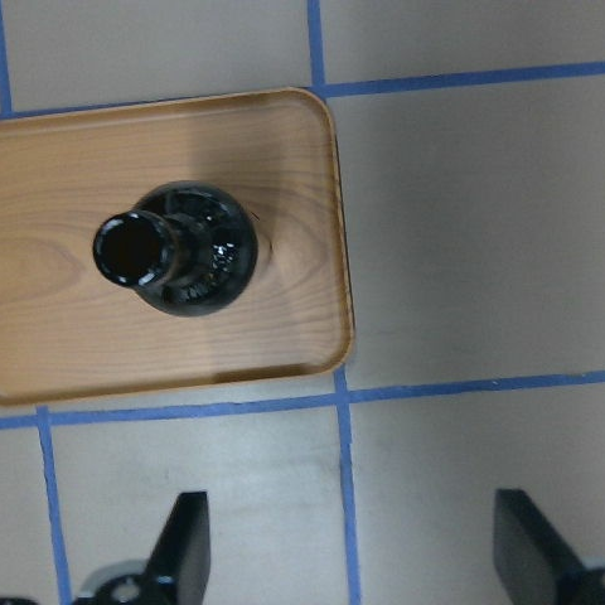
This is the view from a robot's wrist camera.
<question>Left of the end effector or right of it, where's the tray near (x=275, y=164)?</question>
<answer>Relative to the gripper, the tray near (x=275, y=164) is on the left.</answer>
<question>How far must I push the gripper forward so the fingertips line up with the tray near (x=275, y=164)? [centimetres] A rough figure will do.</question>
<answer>The forward distance from the fingertips along the approach axis to the tray near (x=275, y=164) is 31 centimetres.</answer>
